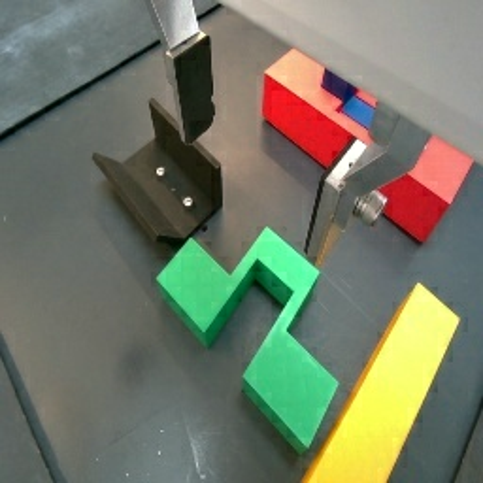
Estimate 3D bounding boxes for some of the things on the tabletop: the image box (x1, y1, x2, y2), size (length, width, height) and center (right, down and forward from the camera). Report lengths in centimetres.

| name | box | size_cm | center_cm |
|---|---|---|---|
| green zigzag block | [157, 228, 338, 453] | [15.8, 10.1, 3.0] | [1.5, 4.7, 26.8] |

